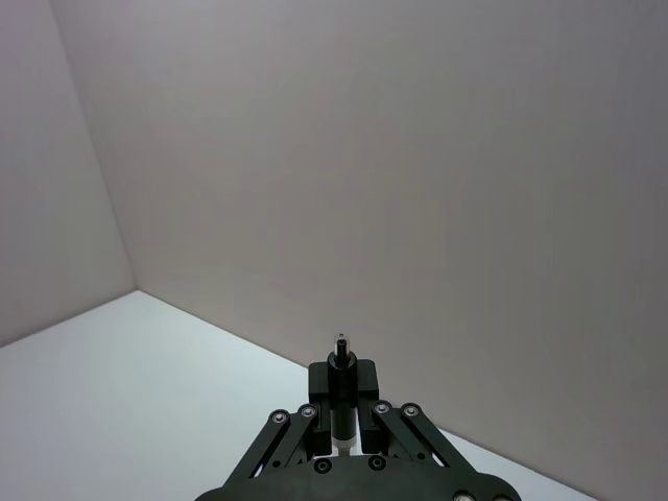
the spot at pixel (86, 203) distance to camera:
30.3 in
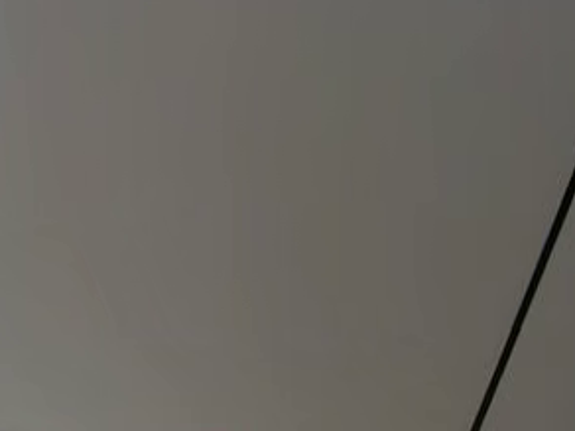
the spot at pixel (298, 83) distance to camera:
13.3 in
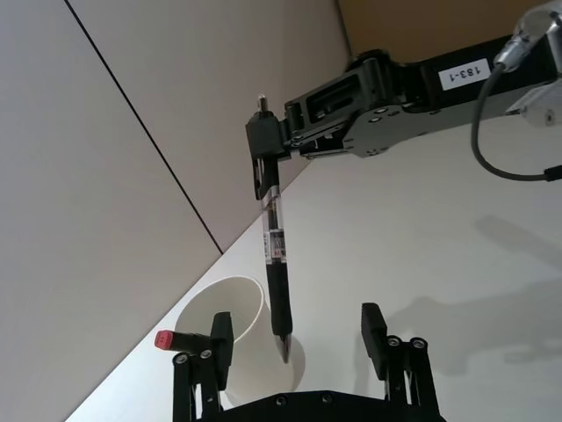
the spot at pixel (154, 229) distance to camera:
19.5 in
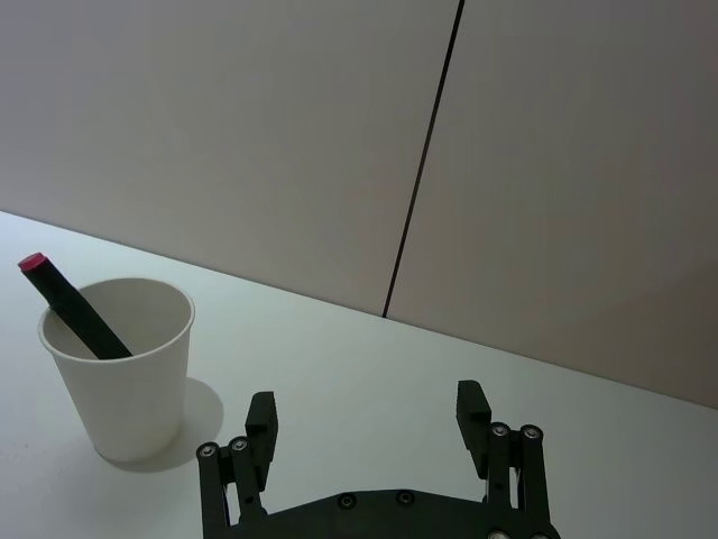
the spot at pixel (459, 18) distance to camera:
13.9 in
